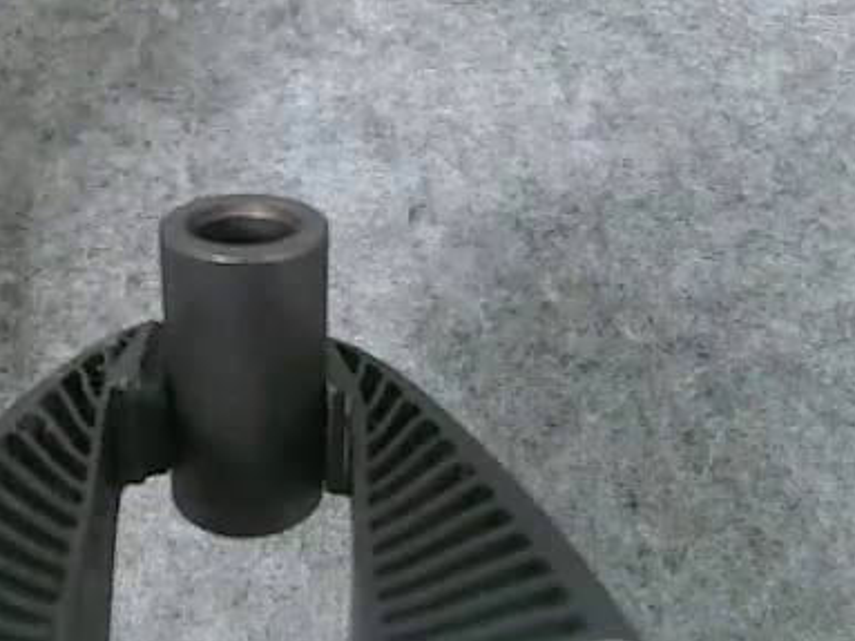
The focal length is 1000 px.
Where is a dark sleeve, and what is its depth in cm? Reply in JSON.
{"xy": [244, 295], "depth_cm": 11.3}
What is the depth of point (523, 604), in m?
0.09
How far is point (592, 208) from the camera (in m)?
0.25
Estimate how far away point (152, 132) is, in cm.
26.8
